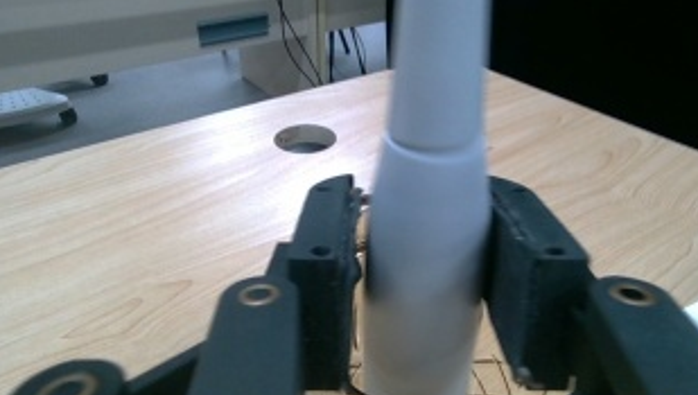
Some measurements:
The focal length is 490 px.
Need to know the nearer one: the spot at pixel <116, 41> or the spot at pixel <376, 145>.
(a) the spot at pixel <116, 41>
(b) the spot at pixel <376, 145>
b
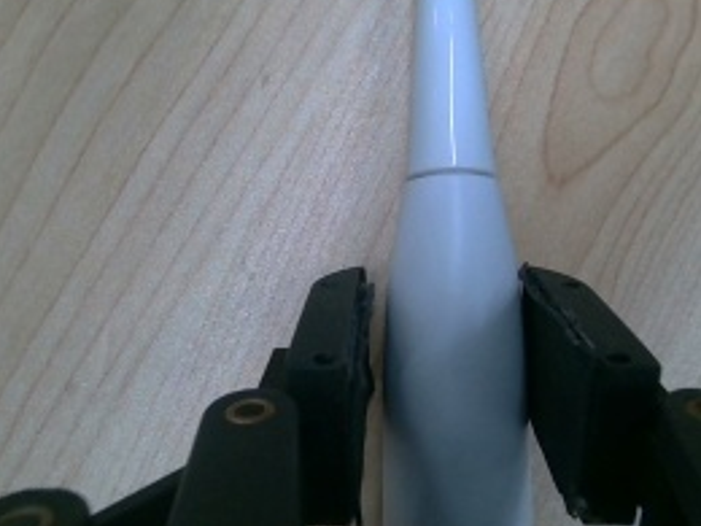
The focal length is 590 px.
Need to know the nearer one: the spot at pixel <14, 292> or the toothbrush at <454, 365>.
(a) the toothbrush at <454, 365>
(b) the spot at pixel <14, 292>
a
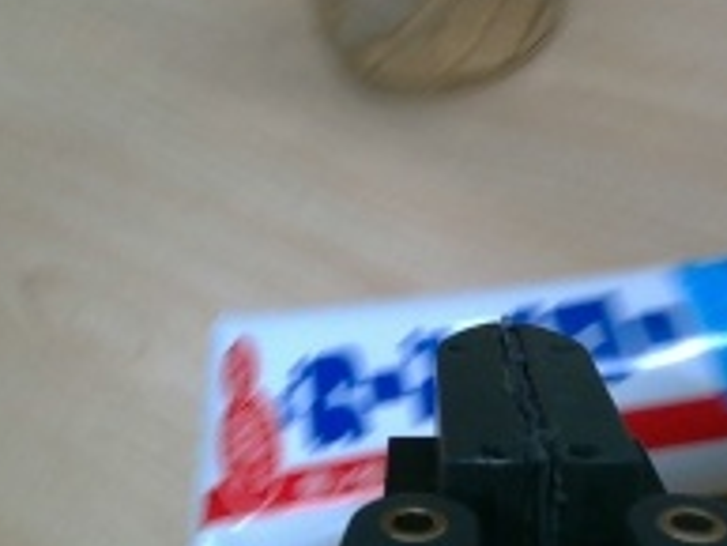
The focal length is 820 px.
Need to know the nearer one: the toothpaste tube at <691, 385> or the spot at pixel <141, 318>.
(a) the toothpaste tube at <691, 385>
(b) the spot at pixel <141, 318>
a
